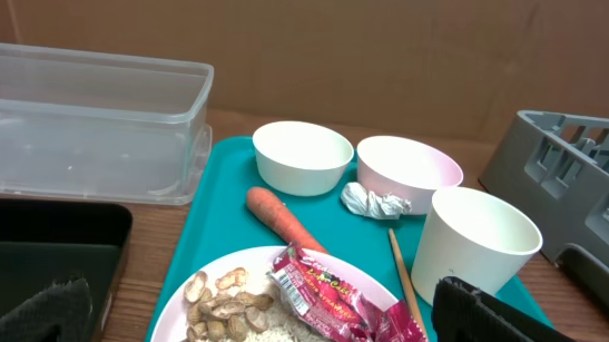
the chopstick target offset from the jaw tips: right 12.4 centimetres; down 15.9 centimetres; forward 15.6 centimetres
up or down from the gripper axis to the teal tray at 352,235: down
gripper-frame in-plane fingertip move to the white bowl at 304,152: right 5.3 centimetres; down 12.2 centimetres
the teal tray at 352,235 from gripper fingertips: 28.8 centimetres
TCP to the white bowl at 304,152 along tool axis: 35.5 centimetres
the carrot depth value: 35.6 centimetres
